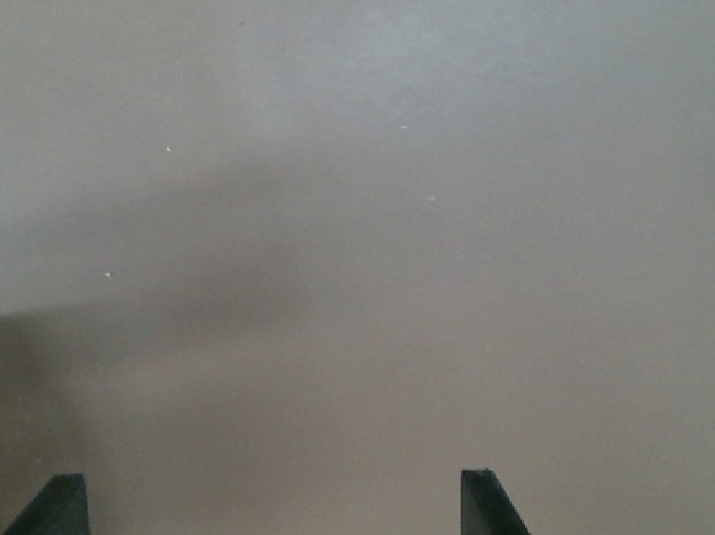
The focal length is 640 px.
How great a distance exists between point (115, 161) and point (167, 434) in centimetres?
28.0

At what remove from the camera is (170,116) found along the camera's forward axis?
1.846ft

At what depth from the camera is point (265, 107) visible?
563 mm

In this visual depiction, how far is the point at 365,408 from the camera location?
64.0 cm

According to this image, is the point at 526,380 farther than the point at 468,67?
Yes

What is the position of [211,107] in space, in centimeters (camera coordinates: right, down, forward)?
(-13.2, -14.5, 56.2)

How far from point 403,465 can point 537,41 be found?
42.7 centimetres

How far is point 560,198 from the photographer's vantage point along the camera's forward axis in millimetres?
593

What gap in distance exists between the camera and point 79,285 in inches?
23.60

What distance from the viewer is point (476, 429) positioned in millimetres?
649

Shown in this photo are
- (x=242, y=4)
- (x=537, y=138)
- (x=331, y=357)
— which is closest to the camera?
(x=242, y=4)

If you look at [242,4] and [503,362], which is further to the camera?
[503,362]

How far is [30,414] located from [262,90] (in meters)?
0.405

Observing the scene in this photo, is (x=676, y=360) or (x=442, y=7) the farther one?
(x=676, y=360)

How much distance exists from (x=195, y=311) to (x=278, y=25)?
0.912 ft

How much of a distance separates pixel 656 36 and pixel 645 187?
132 millimetres

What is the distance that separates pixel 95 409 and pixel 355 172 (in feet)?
1.169

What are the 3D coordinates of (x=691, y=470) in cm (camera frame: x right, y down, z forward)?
(33.8, 20.6, 66.7)

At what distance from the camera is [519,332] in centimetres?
62.5

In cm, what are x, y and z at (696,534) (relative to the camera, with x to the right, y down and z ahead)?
(35.2, 27.8, 68.6)

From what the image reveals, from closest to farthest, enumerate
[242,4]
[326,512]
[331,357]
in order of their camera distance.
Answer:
[242,4]
[331,357]
[326,512]

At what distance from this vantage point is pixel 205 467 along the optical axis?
0.652 meters

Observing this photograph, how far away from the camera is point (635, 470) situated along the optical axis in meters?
0.666
